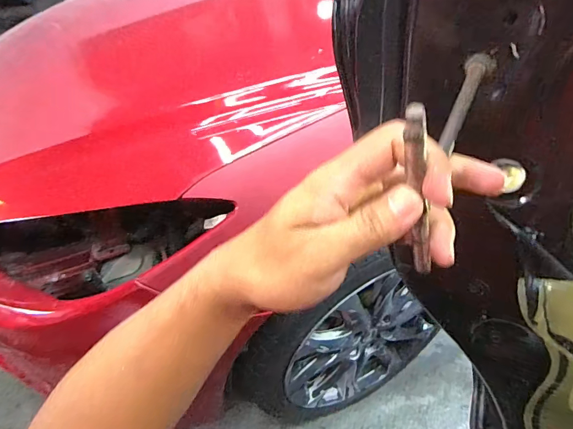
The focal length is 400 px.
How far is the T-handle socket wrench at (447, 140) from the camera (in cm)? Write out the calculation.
Edge pixels: (486, 53), (416, 271)
Physical span across the view ≈ 14.0 cm
Span in the image = sqrt((486 - 416)^2 + (271 - 53)^2) = 229 px
Depth = focal length * physical span / span in the image = 400 * 14.0 / 229 = 24.5 cm
